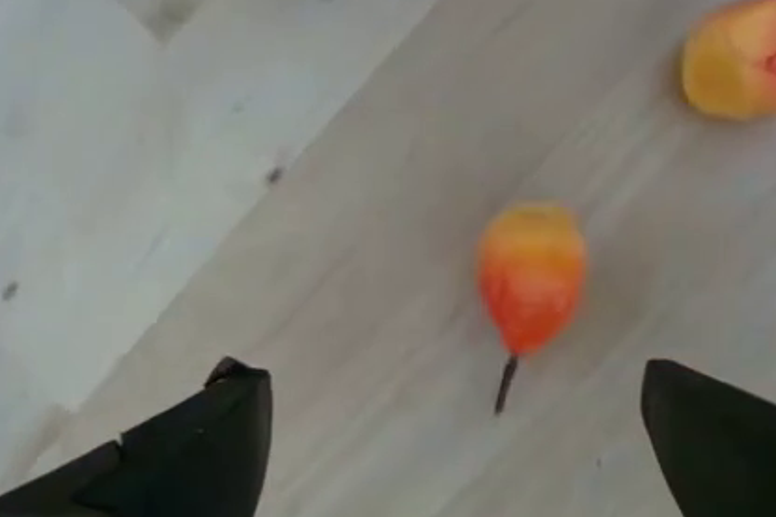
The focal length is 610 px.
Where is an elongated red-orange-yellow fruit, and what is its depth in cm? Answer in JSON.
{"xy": [534, 245], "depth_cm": 13.2}
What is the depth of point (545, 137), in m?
0.150
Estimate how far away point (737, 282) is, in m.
0.149
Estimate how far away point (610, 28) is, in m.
0.146
